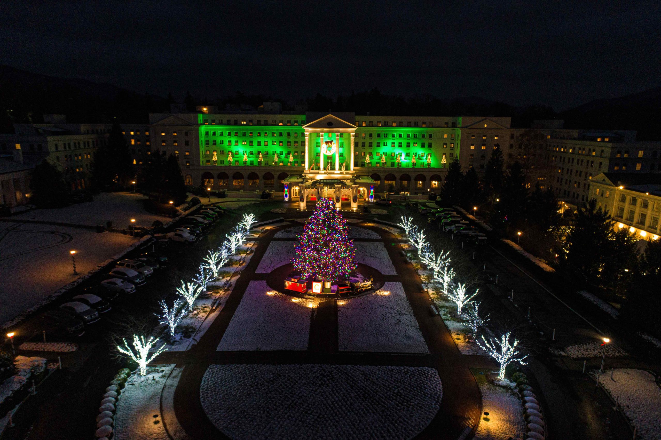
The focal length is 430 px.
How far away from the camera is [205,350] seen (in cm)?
2769

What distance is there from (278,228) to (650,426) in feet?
156

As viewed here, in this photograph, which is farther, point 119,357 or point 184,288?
point 184,288

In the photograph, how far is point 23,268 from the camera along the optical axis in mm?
40500

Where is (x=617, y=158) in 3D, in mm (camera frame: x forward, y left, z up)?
(73562, -49521, 10613)

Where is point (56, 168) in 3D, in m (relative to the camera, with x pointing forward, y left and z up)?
(75.38, 48.41, 9.05)

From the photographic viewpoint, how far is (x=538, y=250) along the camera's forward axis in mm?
48125

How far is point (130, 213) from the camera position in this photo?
65000 millimetres

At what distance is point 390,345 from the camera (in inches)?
1126

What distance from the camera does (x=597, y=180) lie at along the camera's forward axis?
204 feet

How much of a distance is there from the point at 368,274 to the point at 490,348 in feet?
51.9

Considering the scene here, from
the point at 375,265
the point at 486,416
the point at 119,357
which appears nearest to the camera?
the point at 486,416

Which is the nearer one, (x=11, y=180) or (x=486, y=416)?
(x=486, y=416)

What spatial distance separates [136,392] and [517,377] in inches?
842

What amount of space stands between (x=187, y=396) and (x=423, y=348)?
15.0 metres

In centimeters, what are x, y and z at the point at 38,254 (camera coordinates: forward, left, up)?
(4462, 3064, -360)

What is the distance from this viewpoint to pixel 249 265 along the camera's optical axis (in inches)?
1761

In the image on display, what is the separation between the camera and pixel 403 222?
6097 cm

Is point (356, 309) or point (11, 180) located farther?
point (11, 180)

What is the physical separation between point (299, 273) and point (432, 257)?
48.6ft

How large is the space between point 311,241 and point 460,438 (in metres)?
19.6

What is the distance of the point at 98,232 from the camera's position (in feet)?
176

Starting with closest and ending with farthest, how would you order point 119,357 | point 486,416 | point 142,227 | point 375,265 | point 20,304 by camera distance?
1. point 486,416
2. point 119,357
3. point 20,304
4. point 375,265
5. point 142,227
